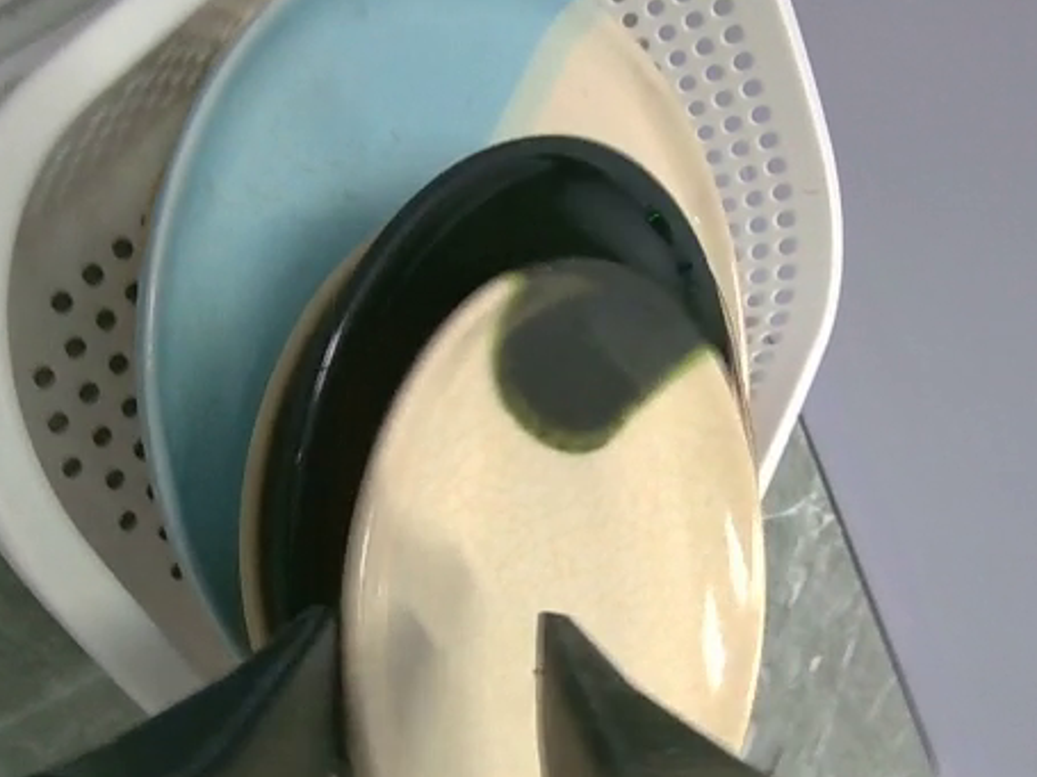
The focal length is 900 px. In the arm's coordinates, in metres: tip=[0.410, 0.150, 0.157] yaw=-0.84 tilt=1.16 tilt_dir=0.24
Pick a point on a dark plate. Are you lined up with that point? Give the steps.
Dark plate: at (532, 199)
Going straight down, the gripper lands at: (405, 626)
Offset right in the picture ≈ 0.029 m
Offset up in the picture ≈ 0.085 m
Picture right, in the arm's axes = (cos(yaw), sin(yaw)) = (cos(-0.84), sin(-0.84)) = (0.667, -0.745)
Picture up, in the arm's axes = (-sin(yaw), cos(yaw)) = (0.745, 0.667)
Move = offset right × picture right + offset up × picture up = 0.029 × (0.667, -0.745) + 0.085 × (0.745, 0.667) = (0.083, 0.035) m
New position = tip + move = (0.410, 0.150) + (0.083, 0.035) = (0.493, 0.185) m
Distance to move = √(0.083² + 0.035²) = 0.090 m
Lined up (within 0.02 m)? 0.090 ≥ 0.02, so no
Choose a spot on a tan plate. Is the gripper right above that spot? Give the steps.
Tan plate: at (516, 500)
Going straight down, the gripper lands at: (405, 626)
Offset right in the picture ≈ 0.027 m
Offset up in the picture ≈ 0.024 m
Picture right, in the arm's axes = (cos(yaw), sin(yaw)) = (cos(-0.84), sin(-0.84)) = (0.667, -0.745)
Picture up, in the arm's axes = (-sin(yaw), cos(yaw)) = (0.745, 0.667)
Move = offset right × picture right + offset up × picture up = 0.027 × (0.667, -0.745) + 0.024 × (0.745, 0.667) = (0.036, -0.004) m
New position = tip + move = (0.410, 0.150) + (0.036, -0.004) = (0.446, 0.146) m
Distance to move = √(0.036² + (-0.004)²) = 0.036 m
Lined up (within 0.02 m)? 0.036 ≥ 0.02, so no
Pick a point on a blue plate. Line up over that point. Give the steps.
Blue plate: at (370, 78)
Going straight down, the gripper lands at: (405, 626)
Offset right in the picture ≈ 0.014 m (measured parallel to the ground, though from here the point appears left of the landing spot)
Offset up in the picture ≈ 0.116 m
Picture right, in the arm's axes = (cos(yaw), sin(yaw)) = (cos(-0.84), sin(-0.84)) = (0.667, -0.745)
Picture up, in the arm's axes = (-sin(yaw), cos(yaw)) = (0.745, 0.667)
Move = offset right × picture right + offset up × picture up = 0.014 × (0.667, -0.745) + 0.116 × (0.745, 0.667) = (0.096, 0.067) m
New position = tip + move = (0.410, 0.150) + (0.096, 0.067) = (0.506, 0.217) m
Distance to move = √(0.096² + 0.067²) = 0.117 m
Lined up before moving (within 0.02 m)? 0.117 ≥ 0.02, so no
